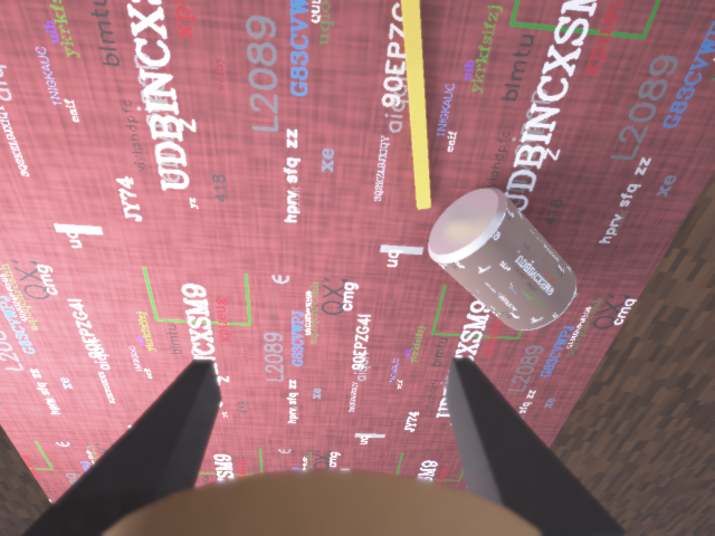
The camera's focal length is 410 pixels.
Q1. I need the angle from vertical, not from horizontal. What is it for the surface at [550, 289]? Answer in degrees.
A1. ~63 deg

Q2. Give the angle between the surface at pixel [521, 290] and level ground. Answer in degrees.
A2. ~1 deg

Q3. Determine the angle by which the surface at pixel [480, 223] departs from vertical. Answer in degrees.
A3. ~0 deg

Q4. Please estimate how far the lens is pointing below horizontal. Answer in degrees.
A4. ~56 deg

